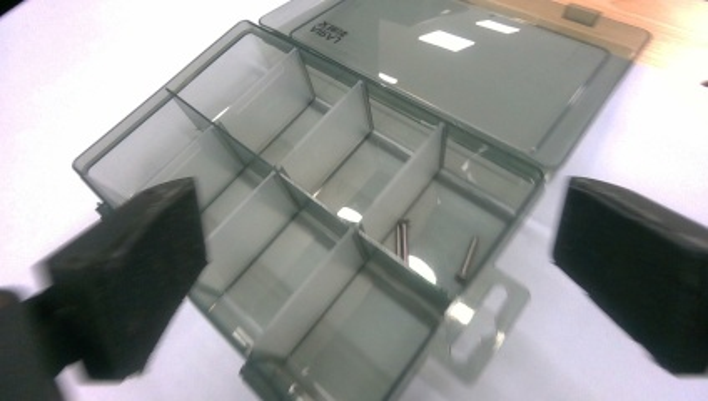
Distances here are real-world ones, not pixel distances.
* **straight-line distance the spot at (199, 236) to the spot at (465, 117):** 170 millimeters.
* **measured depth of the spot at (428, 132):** 210 millimeters.
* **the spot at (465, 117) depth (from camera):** 209 millimeters.
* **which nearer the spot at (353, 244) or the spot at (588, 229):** The spot at (588, 229).
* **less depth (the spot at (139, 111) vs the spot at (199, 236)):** The spot at (199, 236).
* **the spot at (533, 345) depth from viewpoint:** 156 millimeters.
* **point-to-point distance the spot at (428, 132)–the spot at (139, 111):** 164 millimeters.
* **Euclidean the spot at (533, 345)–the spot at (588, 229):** 100 millimeters.
